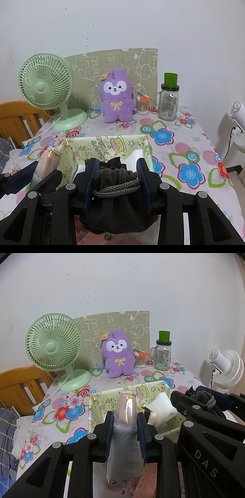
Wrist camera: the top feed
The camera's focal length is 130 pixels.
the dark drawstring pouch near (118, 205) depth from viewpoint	3.0 in
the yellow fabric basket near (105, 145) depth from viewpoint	11.5 in
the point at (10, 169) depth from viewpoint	12.1 in
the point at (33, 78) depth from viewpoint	13.4 in
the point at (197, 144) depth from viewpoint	14.8 in
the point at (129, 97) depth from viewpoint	20.0 in
